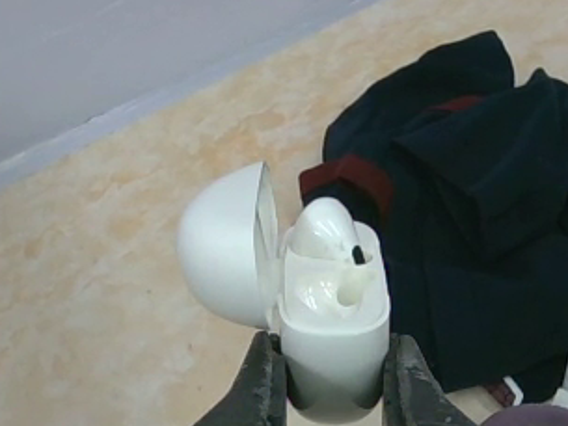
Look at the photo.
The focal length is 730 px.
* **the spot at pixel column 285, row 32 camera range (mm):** 652
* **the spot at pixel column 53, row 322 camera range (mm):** 501
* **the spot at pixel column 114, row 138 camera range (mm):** 623
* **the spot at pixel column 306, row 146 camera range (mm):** 549
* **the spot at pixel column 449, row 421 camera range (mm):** 95
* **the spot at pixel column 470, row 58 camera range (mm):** 452
